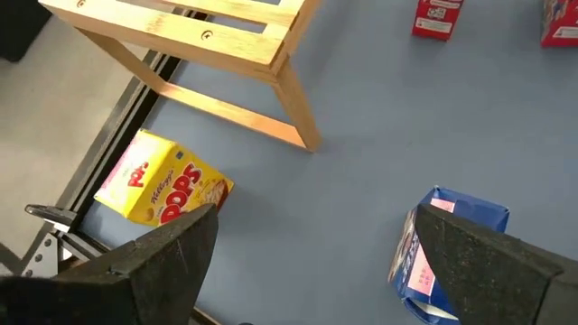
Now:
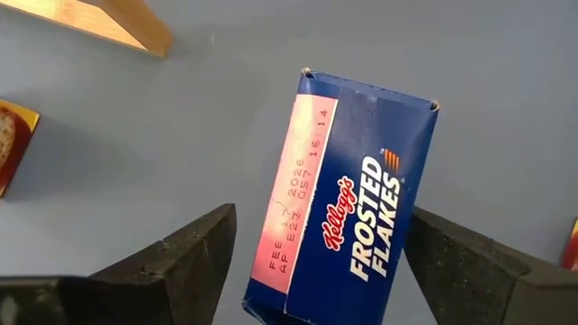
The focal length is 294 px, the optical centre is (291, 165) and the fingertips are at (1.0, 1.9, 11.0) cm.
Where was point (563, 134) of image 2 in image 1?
out of view
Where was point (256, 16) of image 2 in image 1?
[380, 129]
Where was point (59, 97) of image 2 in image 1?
[246, 173]
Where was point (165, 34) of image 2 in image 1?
[319, 139]
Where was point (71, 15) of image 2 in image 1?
[261, 125]
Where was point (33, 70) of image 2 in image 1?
[234, 156]
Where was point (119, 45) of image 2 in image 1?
[286, 143]
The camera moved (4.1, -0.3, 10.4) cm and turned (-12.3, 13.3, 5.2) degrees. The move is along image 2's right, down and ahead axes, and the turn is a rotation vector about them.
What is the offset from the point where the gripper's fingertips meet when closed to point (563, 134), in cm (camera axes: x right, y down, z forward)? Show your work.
In image 1: out of view, so can't triangulate
Estimated depth ≈ 20.7 cm
Right of the camera ≈ 19.4 cm
Down from the camera ≈ -2.2 cm
From the fingertips = (right, down, depth) - fingertips = (19.4, -2.2, 20.7) - (1.0, 1.9, 11.0) = (18.4, -4.1, 9.7) cm
If I closed now, would that point be between the fingertips? no
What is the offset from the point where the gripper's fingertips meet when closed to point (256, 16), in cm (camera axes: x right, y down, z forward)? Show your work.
In image 1: (380, 129)
Lens distortion: small
Without the rotation = (380, 129) rotated by (12.3, -13.3, -5.2) degrees = (305, 60)
Disparity in x = 305 - 256 = 49 px
Pixels from centre = 305 - 291 = 14 px
Depth = (focal length × move right - pixels from centre × move ahead) / disparity = (294 × 4.1 - 14 × 10.4) / 49 = (1205.4 - 145.6) / 49 = 1059.8 / 49 = 21.6 cm
Right of the camera = (x - centre x) × depth / focal length = (256 - 291) × 21.6 / 294 = -2.6 cm
Down from the camera = (y - centre y) × depth / focal length = (16 - 165) × 21.6 / 294 = -10.9 cm
From the fingertips = (right, down, depth) - fingertips = (-2.6, -10.9, 21.6) - (1.0, 1.9, 11.0) = (-3.6, -12.8, 10.6) cm
If I closed now, would that point be between the fingertips? no
